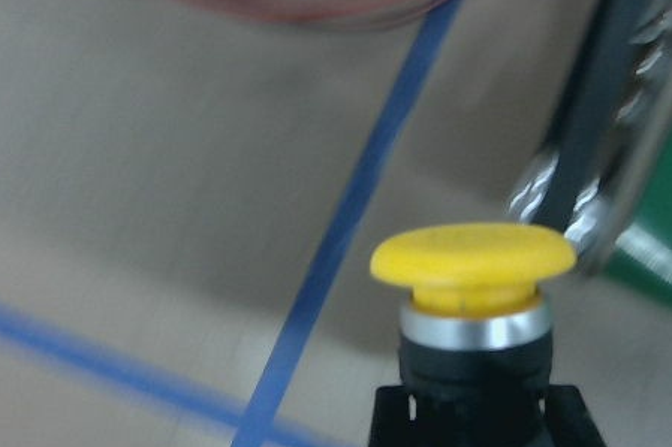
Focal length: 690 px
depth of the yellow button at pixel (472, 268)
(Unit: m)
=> about 0.124 m
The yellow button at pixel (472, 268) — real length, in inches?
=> about 1.5 in
